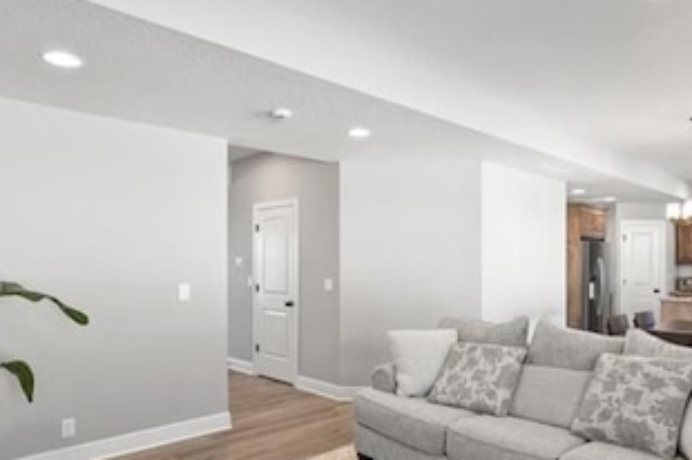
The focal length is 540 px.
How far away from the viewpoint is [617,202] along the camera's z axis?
8.47 meters

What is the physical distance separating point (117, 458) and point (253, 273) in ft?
10.3

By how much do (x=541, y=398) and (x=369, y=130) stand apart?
2.25 meters

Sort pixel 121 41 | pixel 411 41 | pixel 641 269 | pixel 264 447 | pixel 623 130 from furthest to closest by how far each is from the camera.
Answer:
pixel 641 269 → pixel 623 130 → pixel 264 447 → pixel 411 41 → pixel 121 41

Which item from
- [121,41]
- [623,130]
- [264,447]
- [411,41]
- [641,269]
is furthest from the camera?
[641,269]

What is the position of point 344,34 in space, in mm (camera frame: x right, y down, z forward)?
(16, -1082, 3169)

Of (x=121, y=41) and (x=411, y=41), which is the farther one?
(x=411, y=41)

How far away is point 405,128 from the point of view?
4.00m

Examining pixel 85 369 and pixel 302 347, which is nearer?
pixel 85 369

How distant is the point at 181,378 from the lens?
4241mm

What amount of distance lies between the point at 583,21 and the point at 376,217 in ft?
9.26

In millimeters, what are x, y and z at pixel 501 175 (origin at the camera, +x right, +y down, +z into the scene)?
(1564, -520, 5311)

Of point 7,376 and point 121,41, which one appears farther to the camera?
point 7,376

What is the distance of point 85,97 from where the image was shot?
11.6 ft

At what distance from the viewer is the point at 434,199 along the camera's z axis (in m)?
5.18

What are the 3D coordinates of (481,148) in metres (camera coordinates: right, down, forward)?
(1.17, -0.67, 4.60)

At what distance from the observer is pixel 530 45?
324 cm

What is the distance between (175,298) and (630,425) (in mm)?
3264

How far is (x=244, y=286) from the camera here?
22.6 feet

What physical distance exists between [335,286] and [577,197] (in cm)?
428

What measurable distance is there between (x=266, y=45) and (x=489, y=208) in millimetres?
3000

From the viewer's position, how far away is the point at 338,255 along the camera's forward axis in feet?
17.8

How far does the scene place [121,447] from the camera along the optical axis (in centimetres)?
388
